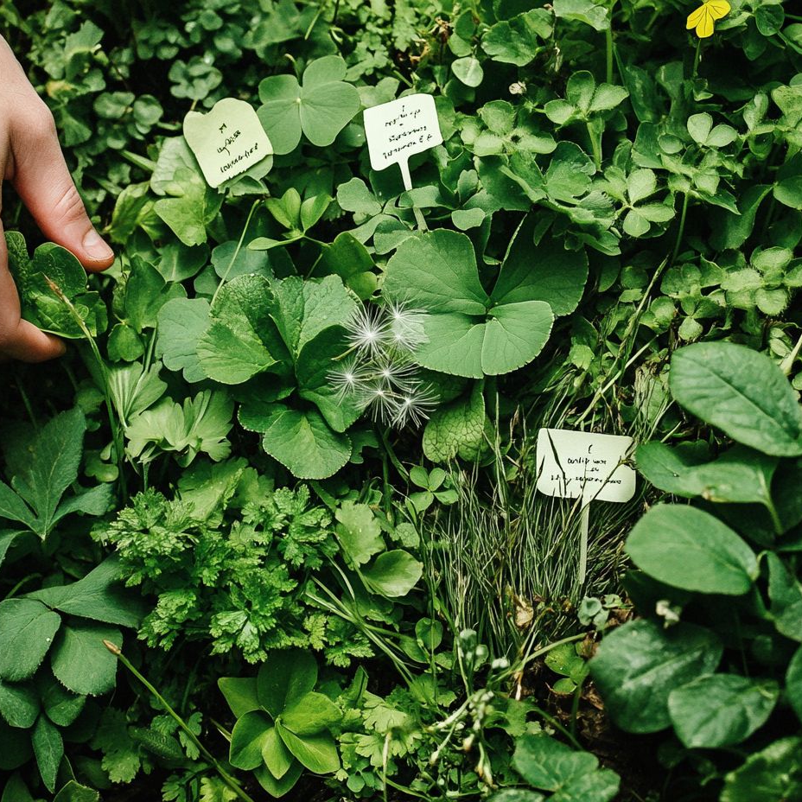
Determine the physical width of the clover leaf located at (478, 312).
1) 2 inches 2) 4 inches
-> 2
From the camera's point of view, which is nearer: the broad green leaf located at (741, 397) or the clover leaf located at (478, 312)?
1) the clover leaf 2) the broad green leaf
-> 2
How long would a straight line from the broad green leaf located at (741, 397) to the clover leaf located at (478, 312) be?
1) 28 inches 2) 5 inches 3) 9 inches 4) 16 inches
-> 2
